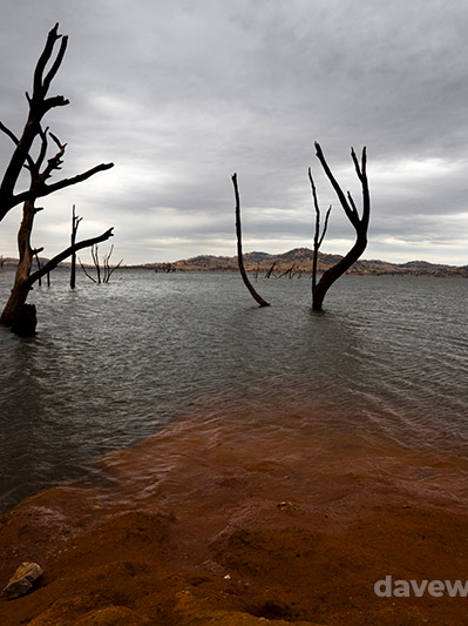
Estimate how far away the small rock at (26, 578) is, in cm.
295.7
